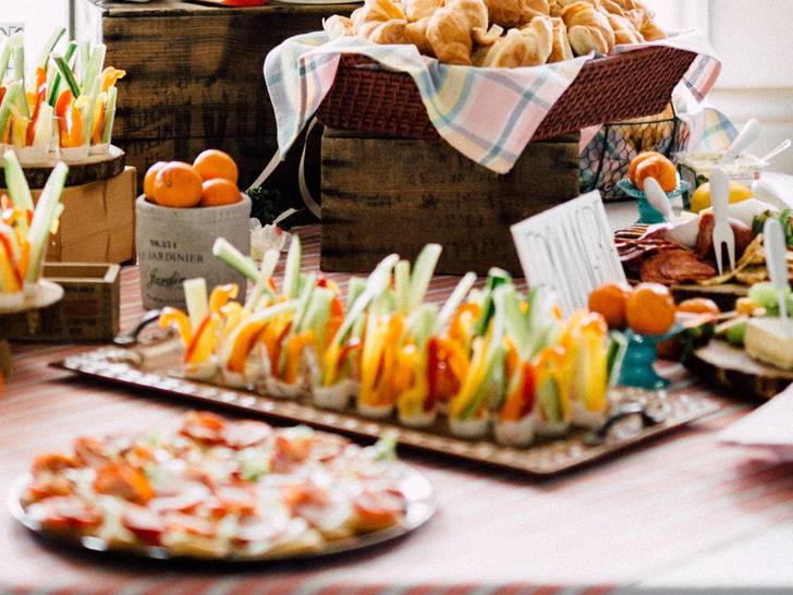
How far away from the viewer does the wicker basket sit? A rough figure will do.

approx. 3.1 meters

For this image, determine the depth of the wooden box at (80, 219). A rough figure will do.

approx. 3.1 meters

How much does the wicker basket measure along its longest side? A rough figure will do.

approx. 0.5 meters

